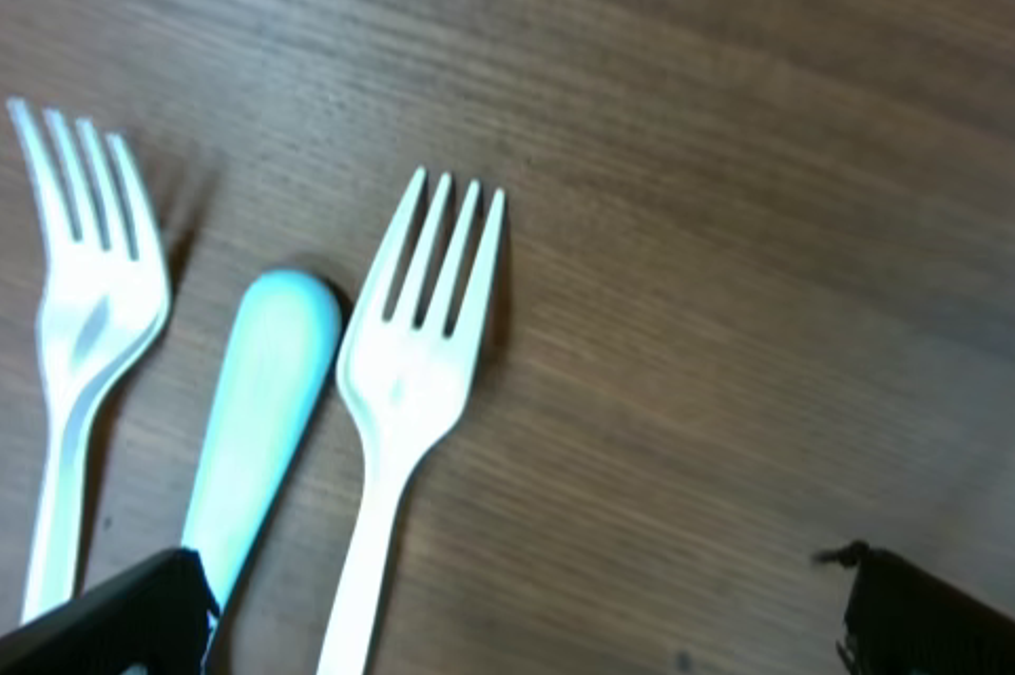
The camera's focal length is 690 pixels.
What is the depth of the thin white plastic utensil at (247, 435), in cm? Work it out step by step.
Physical size ≈ 1.9 cm
Endpoints: (210, 423), (294, 451)
Size in pixels = √((294 − 210)² + (451 − 423)²) = 89 px
Distance = focal length × physical size ÷ size in pixels = 690 × 1.9 ÷ 89 = 14.7 cm
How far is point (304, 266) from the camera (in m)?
0.149
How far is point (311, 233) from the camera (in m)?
0.147
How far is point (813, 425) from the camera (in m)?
0.153
